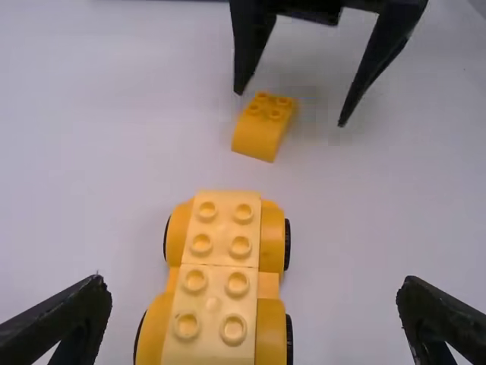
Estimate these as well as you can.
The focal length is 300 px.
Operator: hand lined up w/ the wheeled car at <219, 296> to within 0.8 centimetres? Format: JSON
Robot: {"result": false}
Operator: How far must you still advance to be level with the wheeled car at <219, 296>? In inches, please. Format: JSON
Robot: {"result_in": 0.5}
